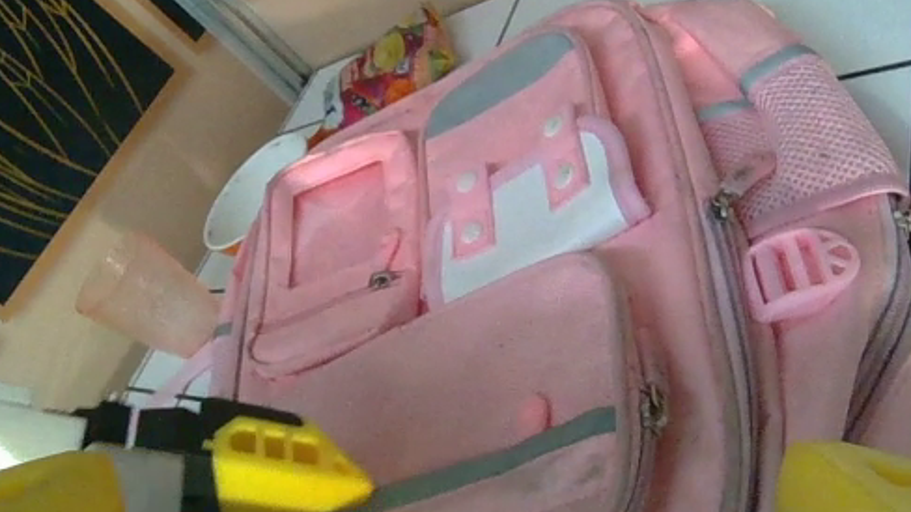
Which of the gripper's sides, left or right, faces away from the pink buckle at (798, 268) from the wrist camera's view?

Left

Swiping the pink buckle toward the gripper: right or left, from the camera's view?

Left

